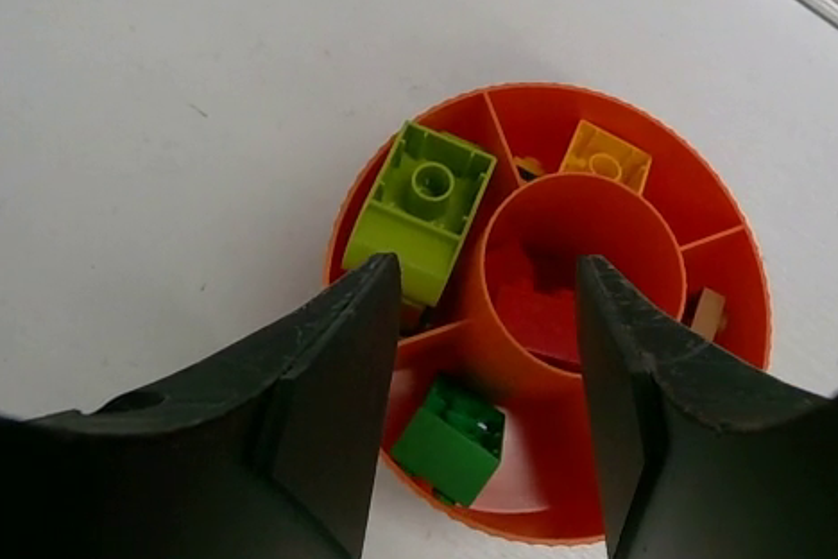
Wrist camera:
Using screen coordinates where y increases downward, is the dy needed to move a cursor from the lime brick seen at (419, 210) to the dark green brick seen at (453, 438) positive or negative? positive
Looking from the bottom of the picture upward, is the lime brick seen at (419, 210) seen earlier than the dark green brick seen at (453, 438)? no
